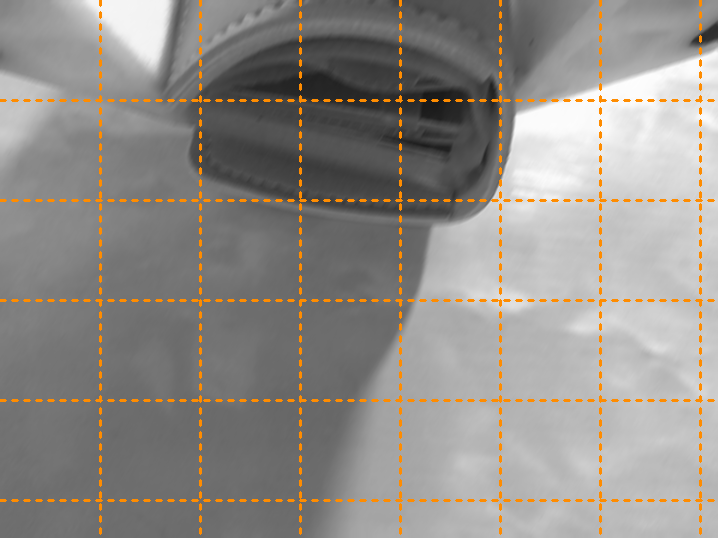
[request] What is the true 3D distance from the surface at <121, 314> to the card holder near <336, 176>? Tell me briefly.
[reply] Looks like 5.4 cm.
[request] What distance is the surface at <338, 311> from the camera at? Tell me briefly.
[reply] 9.2 cm.
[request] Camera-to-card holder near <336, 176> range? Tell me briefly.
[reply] The depth is 9.4 cm.
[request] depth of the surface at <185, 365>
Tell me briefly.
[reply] 8.8 cm or so.
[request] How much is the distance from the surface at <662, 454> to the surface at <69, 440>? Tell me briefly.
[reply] Roughly 11.6 cm.
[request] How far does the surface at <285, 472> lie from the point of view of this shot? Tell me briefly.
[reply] It's 8.3 cm away.
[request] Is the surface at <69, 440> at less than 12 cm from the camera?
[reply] Yes.
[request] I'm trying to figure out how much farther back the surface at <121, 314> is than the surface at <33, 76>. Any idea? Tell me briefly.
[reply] The surface at <121, 314> is 2.2 cm farther back.
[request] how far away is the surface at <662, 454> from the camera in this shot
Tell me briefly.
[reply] About 8.5 cm.
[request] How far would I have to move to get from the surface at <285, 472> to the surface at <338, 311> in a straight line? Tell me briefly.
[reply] That's roughly 3.3 cm.
